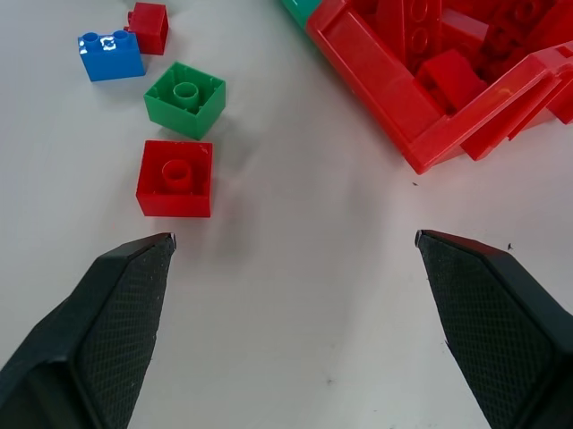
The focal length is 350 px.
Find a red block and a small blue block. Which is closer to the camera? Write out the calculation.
Red block: at (174, 185), depth: about 16.0 cm
Small blue block: at (110, 57), depth: about 19.9 cm
Depths: 16.0 < 19.9
Closer to the camera: red block
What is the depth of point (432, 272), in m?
0.096
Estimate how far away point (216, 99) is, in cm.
19.3
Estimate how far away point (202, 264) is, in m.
0.166
